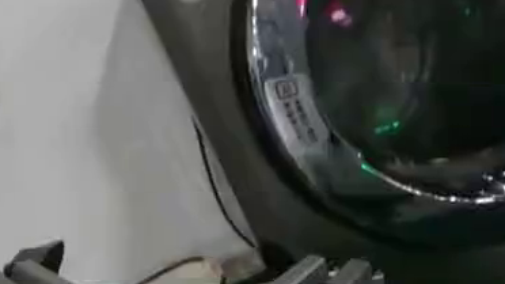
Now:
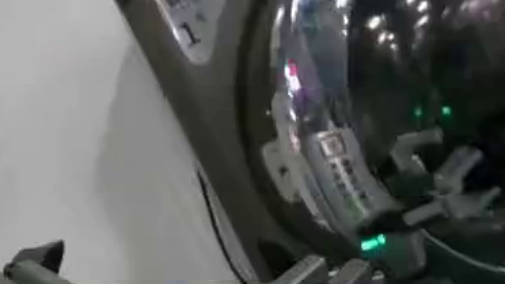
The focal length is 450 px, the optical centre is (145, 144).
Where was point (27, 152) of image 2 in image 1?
[24, 99]
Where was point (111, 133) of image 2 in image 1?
[109, 81]
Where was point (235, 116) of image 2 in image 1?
[227, 58]
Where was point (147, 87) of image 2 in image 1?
[145, 34]
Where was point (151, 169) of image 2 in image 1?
[147, 117]
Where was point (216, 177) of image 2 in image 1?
[206, 120]
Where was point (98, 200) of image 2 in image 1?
[94, 147]
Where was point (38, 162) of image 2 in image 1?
[35, 108]
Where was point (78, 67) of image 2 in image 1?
[75, 12]
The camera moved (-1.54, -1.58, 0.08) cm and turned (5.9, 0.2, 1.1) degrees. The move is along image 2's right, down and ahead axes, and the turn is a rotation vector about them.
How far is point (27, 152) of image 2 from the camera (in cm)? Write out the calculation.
Same point in image 1: (24, 99)
Lens distortion: small
Corrected for the turn = (24, 99) rotated by (-5.9, -0.2, -1.1) degrees = (22, 148)
Disparity in x = 22 − 27 = -5 px, too small to triangulate
Estimated depth ≈ 147.1 cm
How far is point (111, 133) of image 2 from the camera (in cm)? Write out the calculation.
Same point in image 1: (109, 81)
Lens distortion: small
Corrected for the turn = (109, 81) rotated by (-5.9, -0.2, -1.1) degrees = (107, 128)
Disparity in y = 128 − 133 = -5 px, too small to triangulate
Estimated depth ≈ 146.1 cm
